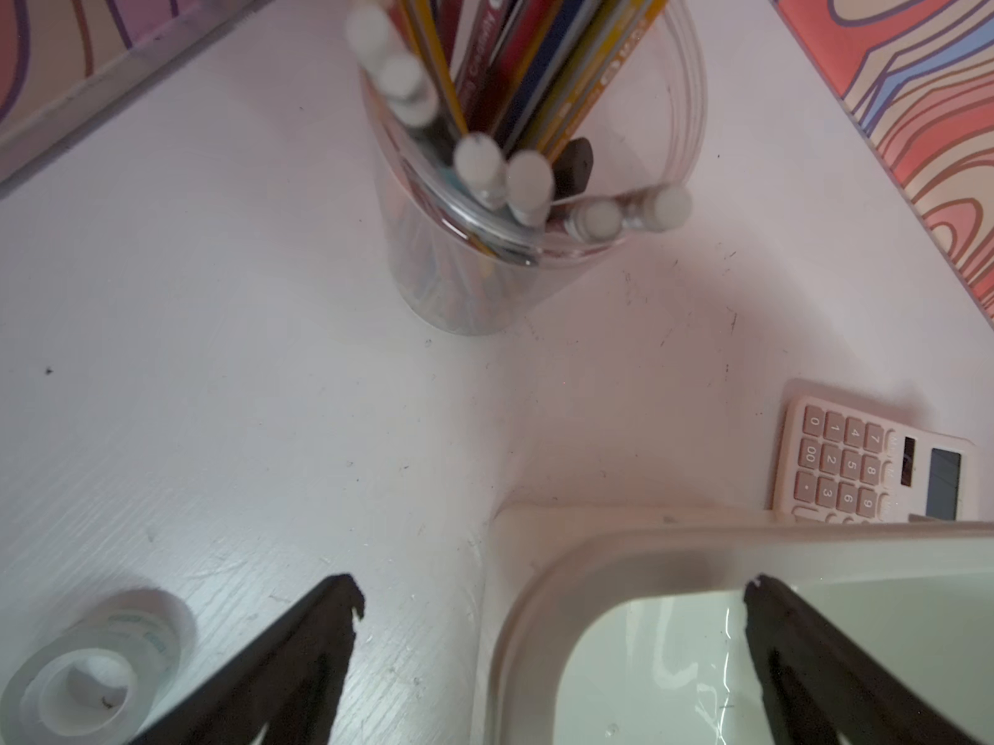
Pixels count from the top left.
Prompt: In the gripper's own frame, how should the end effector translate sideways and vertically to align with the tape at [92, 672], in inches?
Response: 7.5 inches left; 3.8 inches down.

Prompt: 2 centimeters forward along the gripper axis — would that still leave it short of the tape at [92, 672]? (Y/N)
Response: Y.

